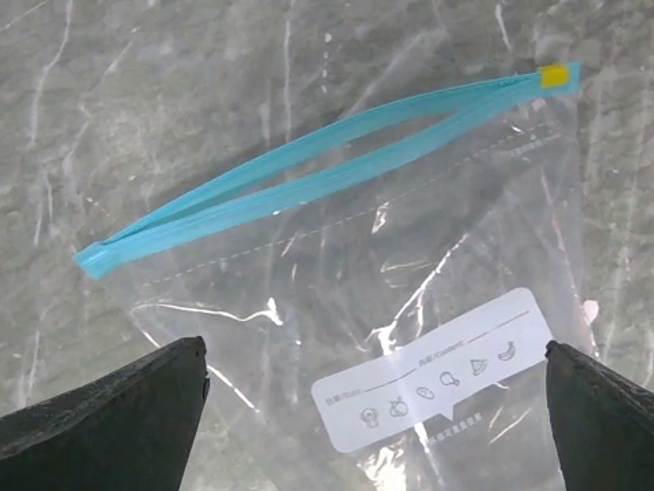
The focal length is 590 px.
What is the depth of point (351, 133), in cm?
30.2
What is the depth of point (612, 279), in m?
0.350
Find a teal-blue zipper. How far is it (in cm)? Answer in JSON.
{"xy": [207, 210], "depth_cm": 26.7}
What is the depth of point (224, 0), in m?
0.336
